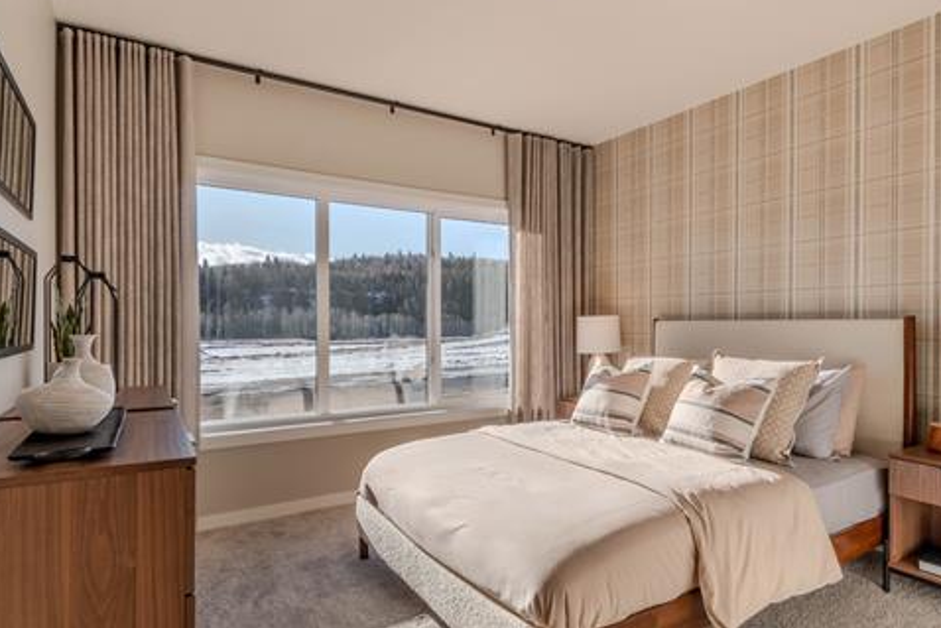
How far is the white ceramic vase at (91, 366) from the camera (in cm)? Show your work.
Edge pixels: (95, 334), (110, 396)
Physical span ≈ 19.2 cm
Span in pixels = √((110 − 95)² + (396 − 334)²) = 64 px
Focal length ≈ 590 px
Depth = focal length × physical span ÷ span in pixels = 590 × 19.2 ÷ 64 = 177.0 cm
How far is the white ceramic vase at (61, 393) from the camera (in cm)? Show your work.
Edge pixels: (31, 431), (92, 384)
Physical span ≈ 18.6 cm
Span in pixels = √((92 − 31)² + (431 − 384)²) = 77 px
Depth = focal length × physical span ÷ span in pixels = 590 × 18.6 ÷ 77 = 142.5 cm
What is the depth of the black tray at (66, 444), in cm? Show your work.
Edge pixels: (7, 458), (123, 423)
Physical span ≈ 27.0 cm
Span in pixels = √((123 − 7)² + (458 − 423)²) = 121 px
Depth = focal length × physical span ÷ span in pixels = 590 × 27.0 ÷ 121 = 131.7 cm
